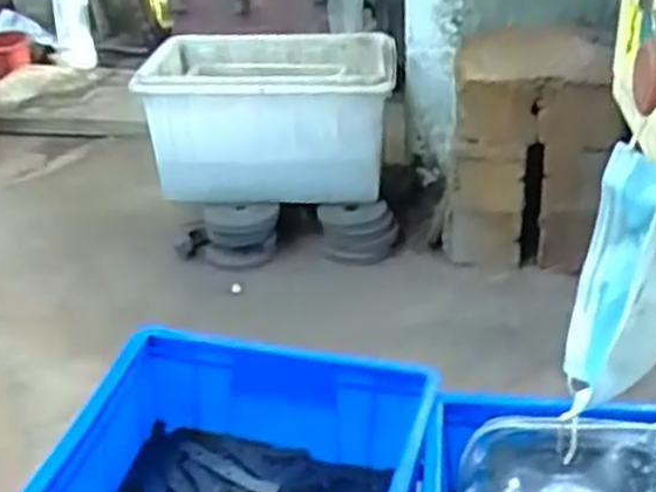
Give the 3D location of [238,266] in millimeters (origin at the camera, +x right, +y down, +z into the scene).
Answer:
(-244, 56, 2312)

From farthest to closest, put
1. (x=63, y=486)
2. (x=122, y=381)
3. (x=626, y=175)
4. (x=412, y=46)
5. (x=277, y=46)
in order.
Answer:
(x=412, y=46)
(x=277, y=46)
(x=122, y=381)
(x=63, y=486)
(x=626, y=175)

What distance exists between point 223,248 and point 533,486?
1678 millimetres

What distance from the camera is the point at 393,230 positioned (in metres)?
2.26

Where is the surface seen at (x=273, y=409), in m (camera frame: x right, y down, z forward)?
(-0.053, 0.161, 0.830)

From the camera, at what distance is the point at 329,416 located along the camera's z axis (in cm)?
82.4

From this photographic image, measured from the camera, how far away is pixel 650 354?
46.9 centimetres

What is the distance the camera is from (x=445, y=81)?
251.3 cm

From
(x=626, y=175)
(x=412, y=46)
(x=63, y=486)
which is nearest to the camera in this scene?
(x=626, y=175)

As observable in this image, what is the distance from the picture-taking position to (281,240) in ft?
7.77

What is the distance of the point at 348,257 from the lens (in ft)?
7.53

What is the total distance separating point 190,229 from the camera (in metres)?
2.38

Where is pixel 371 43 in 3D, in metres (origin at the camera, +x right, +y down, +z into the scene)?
(0.121, -0.556, 2.286)

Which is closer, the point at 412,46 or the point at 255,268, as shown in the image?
the point at 255,268

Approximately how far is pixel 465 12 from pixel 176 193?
101.3 centimetres

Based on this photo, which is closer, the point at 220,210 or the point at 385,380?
the point at 385,380

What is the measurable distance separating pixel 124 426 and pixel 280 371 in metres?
0.15

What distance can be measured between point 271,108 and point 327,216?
38.9 centimetres

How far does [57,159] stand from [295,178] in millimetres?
964

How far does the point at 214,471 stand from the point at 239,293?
151.6 centimetres

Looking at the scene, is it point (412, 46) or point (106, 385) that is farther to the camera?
point (412, 46)

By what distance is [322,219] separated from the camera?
2.36m

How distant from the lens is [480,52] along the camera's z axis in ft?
6.72
